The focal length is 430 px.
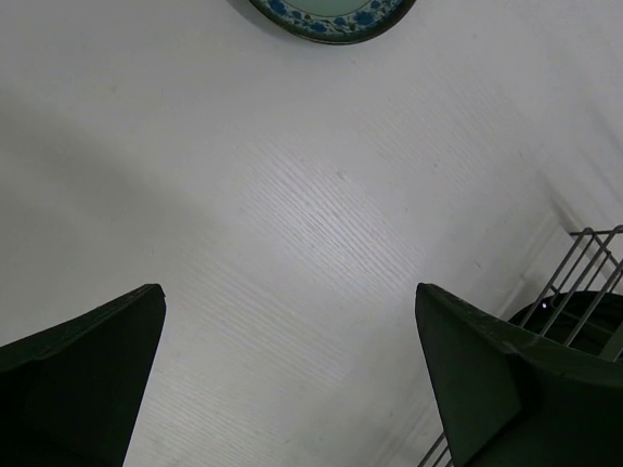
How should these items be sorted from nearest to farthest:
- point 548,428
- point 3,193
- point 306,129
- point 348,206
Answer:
point 548,428 < point 3,193 < point 306,129 < point 348,206

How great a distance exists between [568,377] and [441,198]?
28.4cm

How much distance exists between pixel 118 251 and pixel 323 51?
0.19 metres

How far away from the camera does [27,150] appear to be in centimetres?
23.5

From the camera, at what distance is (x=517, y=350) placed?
0.09 metres

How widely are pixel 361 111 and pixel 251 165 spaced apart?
8.8cm

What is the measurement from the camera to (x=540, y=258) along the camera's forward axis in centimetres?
38.8

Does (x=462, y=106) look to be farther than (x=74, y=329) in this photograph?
Yes

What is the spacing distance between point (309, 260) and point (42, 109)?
18.8 centimetres

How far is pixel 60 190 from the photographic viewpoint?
0.24 m

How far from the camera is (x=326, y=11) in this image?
0.28 metres

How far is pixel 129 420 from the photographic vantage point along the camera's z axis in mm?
117

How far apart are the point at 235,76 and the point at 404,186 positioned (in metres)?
0.15

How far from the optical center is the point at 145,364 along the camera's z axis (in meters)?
0.13

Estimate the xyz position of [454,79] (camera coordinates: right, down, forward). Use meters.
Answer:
(0.109, -0.117, 0.326)

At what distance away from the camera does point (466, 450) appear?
0.333 ft

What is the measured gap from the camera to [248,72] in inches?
10.67

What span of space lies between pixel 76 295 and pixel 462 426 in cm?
23.6

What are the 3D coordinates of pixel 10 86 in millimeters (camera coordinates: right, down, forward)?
(-164, -80, 228)

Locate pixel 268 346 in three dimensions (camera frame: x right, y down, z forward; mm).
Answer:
(-31, 82, 305)

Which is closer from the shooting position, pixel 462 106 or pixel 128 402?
pixel 128 402

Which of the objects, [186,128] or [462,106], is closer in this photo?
[186,128]

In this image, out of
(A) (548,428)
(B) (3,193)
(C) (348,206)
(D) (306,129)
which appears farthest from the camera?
(C) (348,206)
